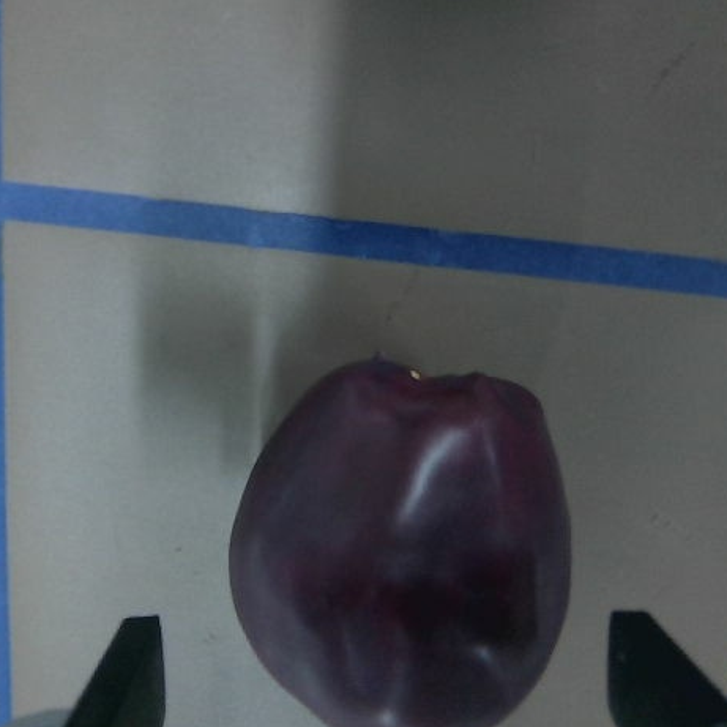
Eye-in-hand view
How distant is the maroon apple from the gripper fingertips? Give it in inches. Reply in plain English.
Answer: Right now, the maroon apple is 0.8 inches from the gripper tips.
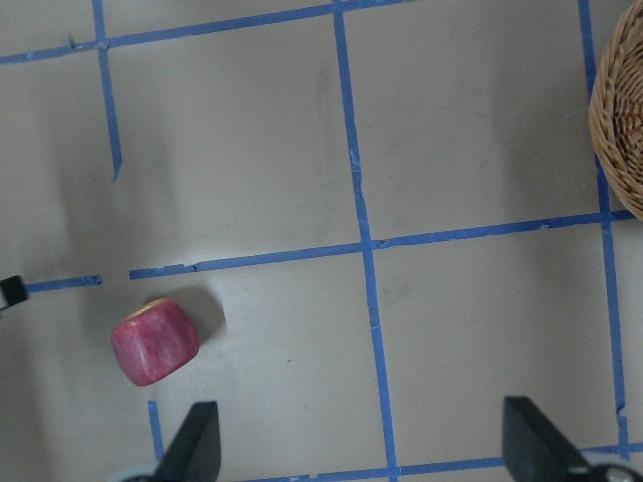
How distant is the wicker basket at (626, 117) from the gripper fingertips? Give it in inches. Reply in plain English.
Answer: Right now, the wicker basket is 17.0 inches from the gripper tips.
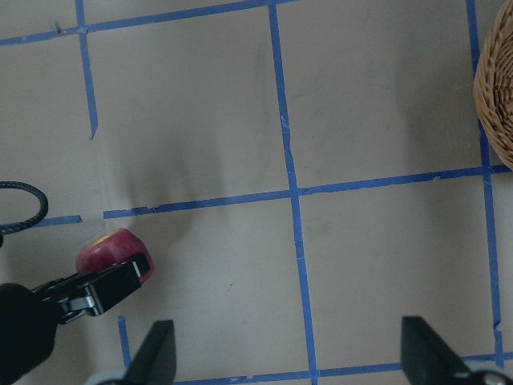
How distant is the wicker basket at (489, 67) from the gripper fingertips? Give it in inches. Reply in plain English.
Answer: Right now, the wicker basket is 14.4 inches from the gripper tips.
